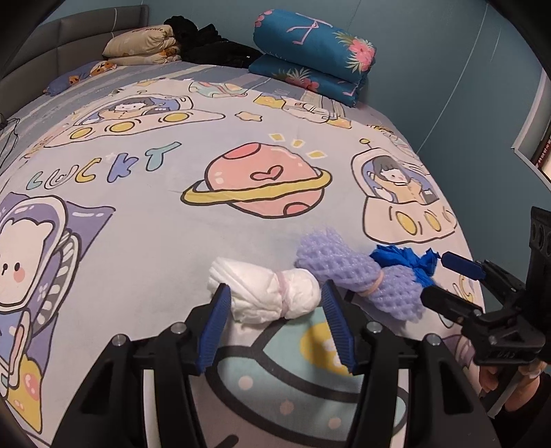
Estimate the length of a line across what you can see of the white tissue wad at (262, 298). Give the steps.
Real size ≈ 3.9 cm
Endpoints: (259, 324), (267, 268)
Apparent size = √((267 - 259)² + (324 - 268)²) = 57 px
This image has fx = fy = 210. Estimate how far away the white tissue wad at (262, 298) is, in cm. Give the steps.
Distance = focal length · real size / apparent size = 210 · 3.9 / 57 = 14.4 cm
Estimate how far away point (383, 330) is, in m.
0.07
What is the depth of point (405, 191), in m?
0.33
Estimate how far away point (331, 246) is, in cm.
17.0
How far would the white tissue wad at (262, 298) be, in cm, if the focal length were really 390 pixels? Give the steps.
Distance = focal length · real size / apparent size = 390 · 3.9 / 57 = 26.7 cm
